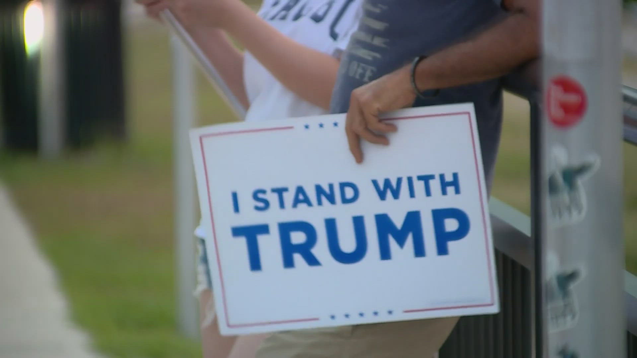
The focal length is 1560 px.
Question: What's the range from the camera to the black bracelet seen at <414, 81>? I need it in metres. Number only.
Answer: 3.0

Question: Ignore everything else; how wide is the white yard sign seen at <346, 221>? I need it in metres. Number only.
Answer: 0.6

Question: Please estimate how far the white yard sign seen at <346, 221> lies from the black bracelet seen at <414, 81>. I need it in metres. Number only.
Answer: 0.3

